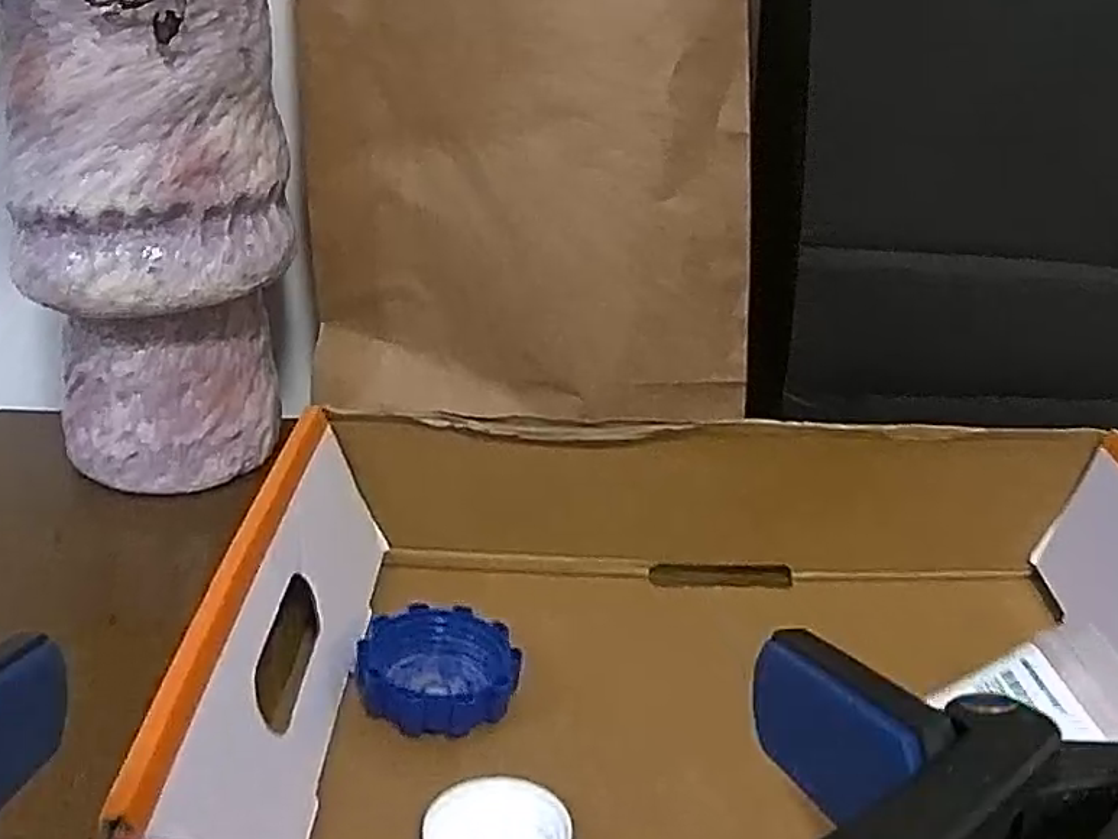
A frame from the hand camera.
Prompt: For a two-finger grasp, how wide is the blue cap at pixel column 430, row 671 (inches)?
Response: 2.1

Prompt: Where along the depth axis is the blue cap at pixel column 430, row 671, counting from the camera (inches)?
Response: 13.4

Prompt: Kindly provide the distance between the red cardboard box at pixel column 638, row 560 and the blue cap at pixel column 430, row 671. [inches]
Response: 4.8

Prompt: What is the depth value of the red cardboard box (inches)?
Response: 16.7

